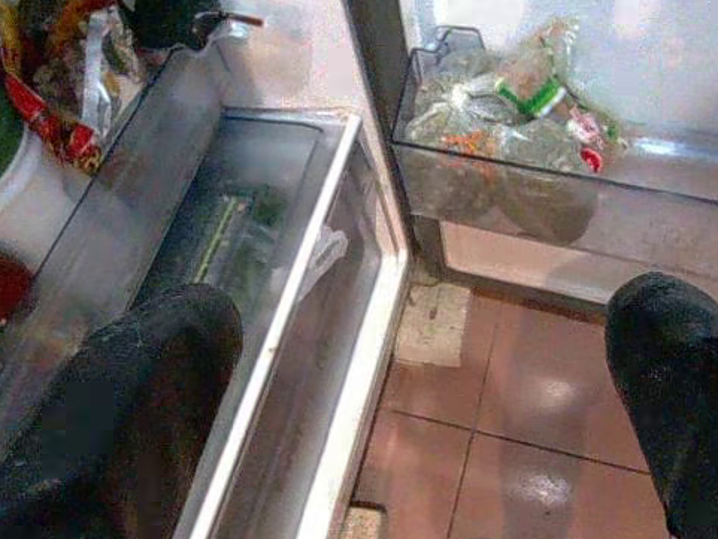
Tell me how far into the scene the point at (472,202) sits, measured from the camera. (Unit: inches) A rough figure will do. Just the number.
17
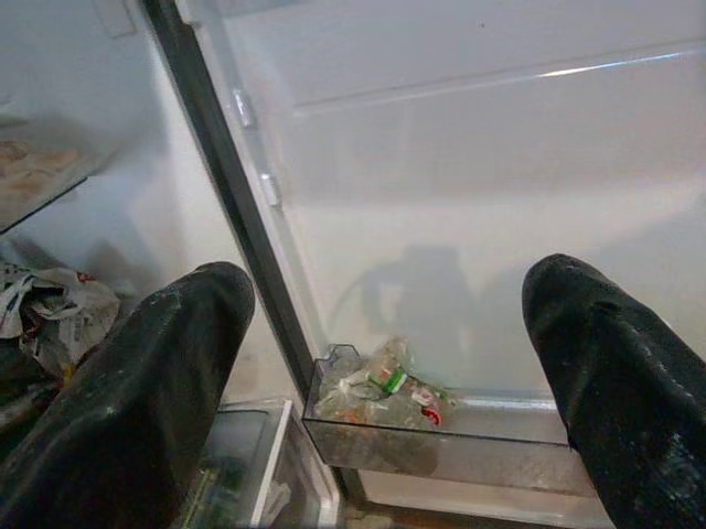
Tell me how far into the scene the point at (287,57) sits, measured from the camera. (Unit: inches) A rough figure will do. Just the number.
15
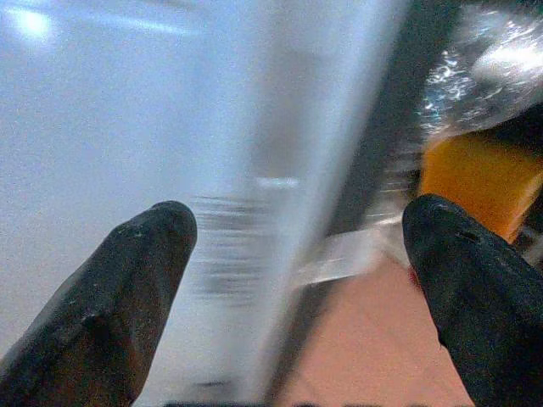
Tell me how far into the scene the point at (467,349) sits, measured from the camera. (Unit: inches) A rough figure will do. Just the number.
3
